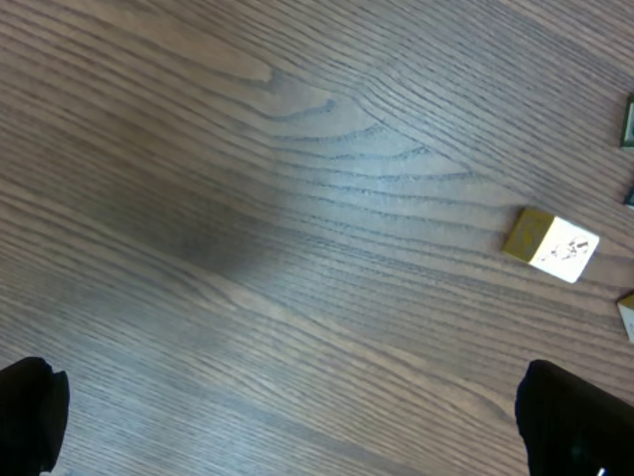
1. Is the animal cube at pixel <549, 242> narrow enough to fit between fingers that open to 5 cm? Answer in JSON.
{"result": true}
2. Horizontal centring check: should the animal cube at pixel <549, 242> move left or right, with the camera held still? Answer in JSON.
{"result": "left"}
